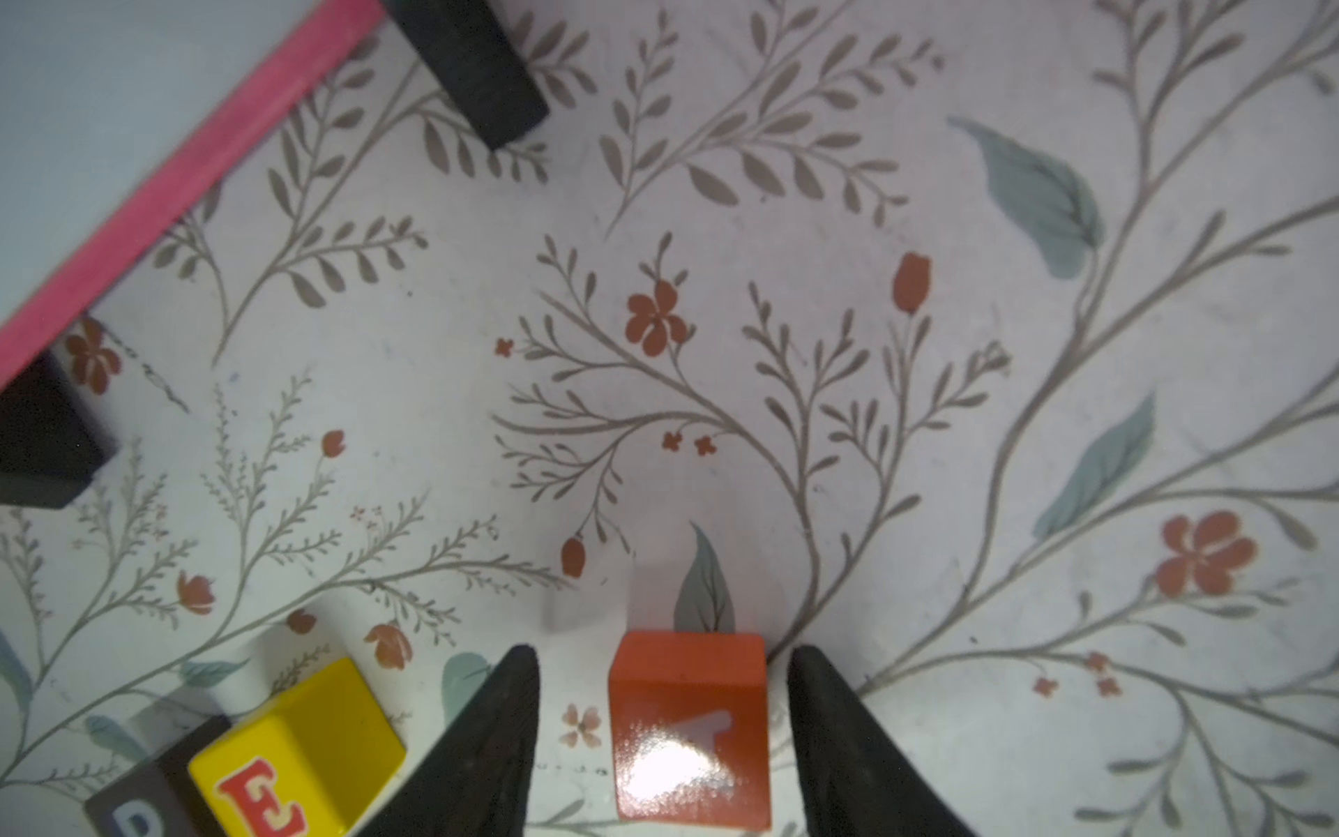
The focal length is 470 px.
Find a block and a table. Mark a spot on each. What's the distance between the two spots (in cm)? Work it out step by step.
Block: at (687, 724), depth ≈ 8.6 cm
Table: at (724, 181), depth ≈ 8.9 cm
Gap across the image ≈ 9.4 cm
Depth gap = 8.9 - 8.6 = 0.3 cm
Distance = sqrt(gap across the image^2 + depth gap^2) = sqrt(9.4^2 + 0.3^2) = 9.4 cm
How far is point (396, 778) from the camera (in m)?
0.12
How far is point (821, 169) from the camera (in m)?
0.09
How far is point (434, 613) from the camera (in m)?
0.11
